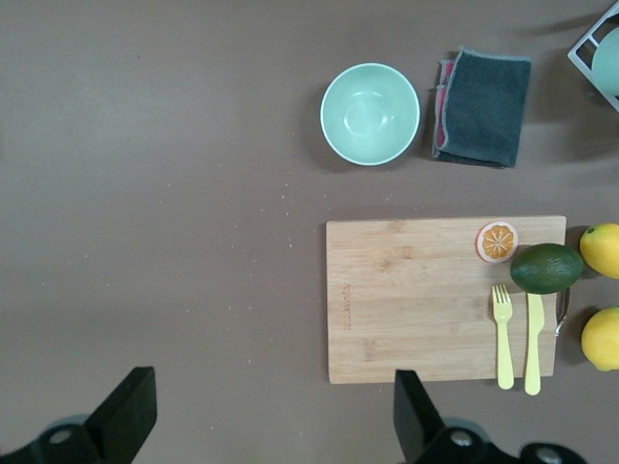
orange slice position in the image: [498, 240]
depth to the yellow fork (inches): 22.6
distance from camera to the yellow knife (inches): 22.7
